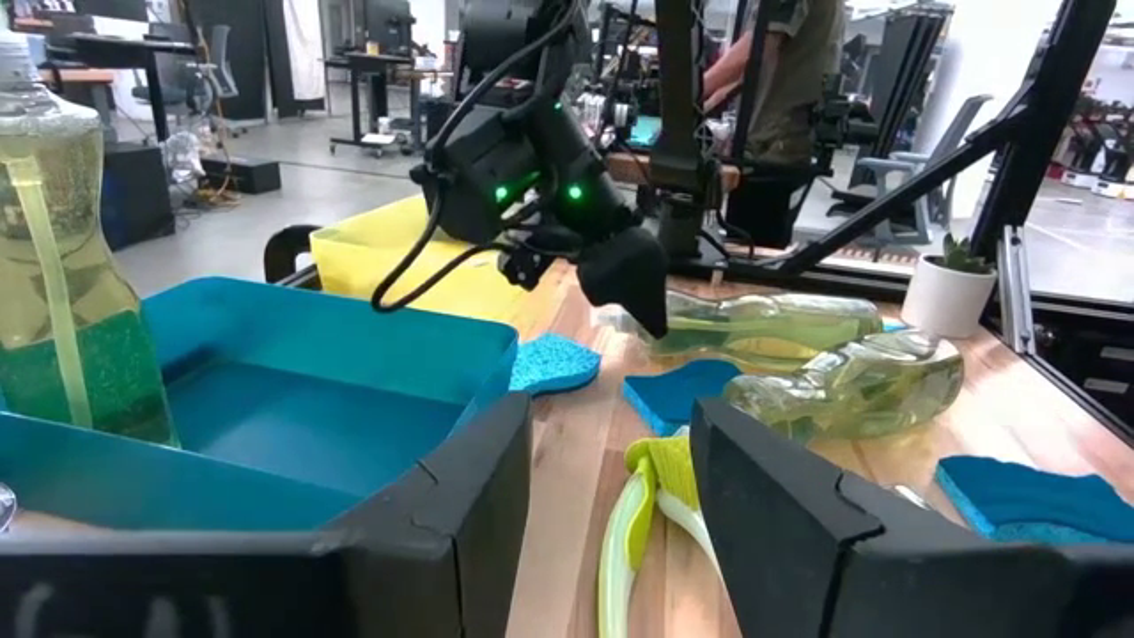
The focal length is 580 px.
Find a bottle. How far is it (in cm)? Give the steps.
Location: (876, 387)
Edges: (834, 349), (862, 437)
Span in pixels = sqrt((862 - 834)^2 + (437 - 349)^2) = 92 px
Physical span ≈ 7.0 cm
Distance = focal length * physical span / span in pixels = 580 * 7.0 / 92 = 44.1 cm
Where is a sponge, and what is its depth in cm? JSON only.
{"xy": [663, 396], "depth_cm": 43.5}
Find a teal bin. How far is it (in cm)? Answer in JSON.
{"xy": [325, 389], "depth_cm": 42.4}
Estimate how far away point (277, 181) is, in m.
3.93
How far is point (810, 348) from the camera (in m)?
0.52
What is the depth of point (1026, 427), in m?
0.46
